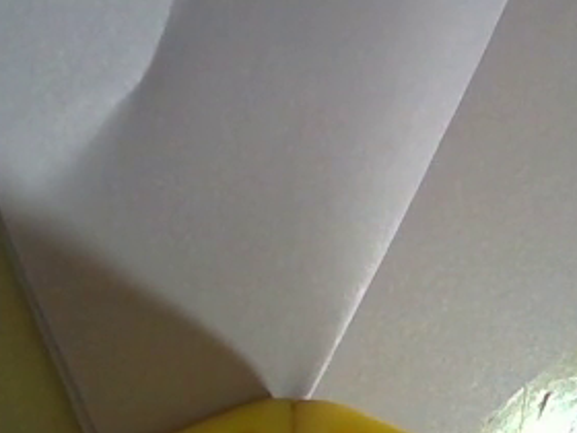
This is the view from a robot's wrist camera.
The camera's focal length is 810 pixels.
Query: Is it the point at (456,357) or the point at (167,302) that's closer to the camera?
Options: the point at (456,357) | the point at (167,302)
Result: the point at (167,302)
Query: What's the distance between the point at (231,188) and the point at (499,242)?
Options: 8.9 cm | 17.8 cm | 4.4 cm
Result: 4.4 cm
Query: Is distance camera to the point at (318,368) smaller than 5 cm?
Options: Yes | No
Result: No
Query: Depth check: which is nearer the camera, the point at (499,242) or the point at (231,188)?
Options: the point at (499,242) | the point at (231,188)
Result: the point at (231,188)
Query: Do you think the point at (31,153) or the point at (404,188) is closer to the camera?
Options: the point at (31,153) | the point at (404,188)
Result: the point at (31,153)
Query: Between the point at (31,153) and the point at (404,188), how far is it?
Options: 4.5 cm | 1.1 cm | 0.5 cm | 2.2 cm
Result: 4.5 cm
